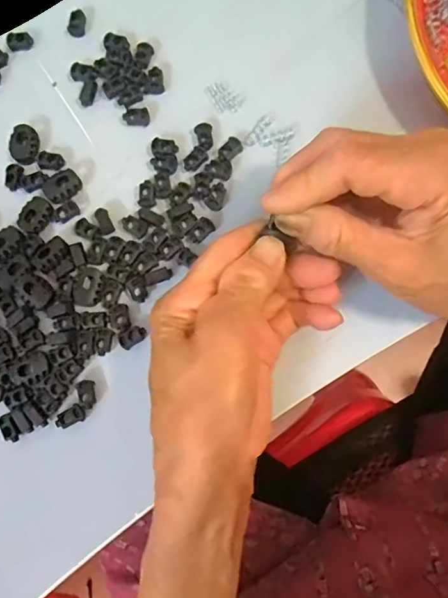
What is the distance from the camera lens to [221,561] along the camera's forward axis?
8.83 inches

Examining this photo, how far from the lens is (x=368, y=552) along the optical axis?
316mm

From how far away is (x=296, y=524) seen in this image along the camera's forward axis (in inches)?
14.82

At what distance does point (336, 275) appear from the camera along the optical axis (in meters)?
0.239

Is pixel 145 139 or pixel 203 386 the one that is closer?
pixel 203 386

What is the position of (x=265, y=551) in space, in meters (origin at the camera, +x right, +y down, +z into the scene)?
(0.030, 0.184, 0.363)

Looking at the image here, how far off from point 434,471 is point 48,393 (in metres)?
0.296

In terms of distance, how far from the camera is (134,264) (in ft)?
0.927

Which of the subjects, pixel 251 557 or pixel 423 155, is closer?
pixel 423 155

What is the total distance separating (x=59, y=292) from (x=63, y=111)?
11.4cm

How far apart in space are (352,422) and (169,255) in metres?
0.290

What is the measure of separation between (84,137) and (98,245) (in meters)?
0.071

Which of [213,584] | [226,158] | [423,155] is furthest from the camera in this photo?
[226,158]

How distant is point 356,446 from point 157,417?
0.959 ft

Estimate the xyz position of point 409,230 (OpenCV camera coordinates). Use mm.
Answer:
(82, -30, 218)

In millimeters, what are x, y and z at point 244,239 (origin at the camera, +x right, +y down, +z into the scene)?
(10, -29, 241)

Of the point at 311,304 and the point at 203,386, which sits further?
the point at 311,304

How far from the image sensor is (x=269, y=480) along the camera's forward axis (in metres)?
0.441

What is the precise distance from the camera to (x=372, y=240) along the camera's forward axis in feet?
0.722

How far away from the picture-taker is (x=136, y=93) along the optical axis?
29.9 cm

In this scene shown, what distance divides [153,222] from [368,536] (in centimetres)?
24.2

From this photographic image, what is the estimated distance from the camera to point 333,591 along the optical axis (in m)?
0.299

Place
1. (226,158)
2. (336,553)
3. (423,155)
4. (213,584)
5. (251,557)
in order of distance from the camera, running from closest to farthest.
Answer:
(423,155), (213,584), (226,158), (336,553), (251,557)
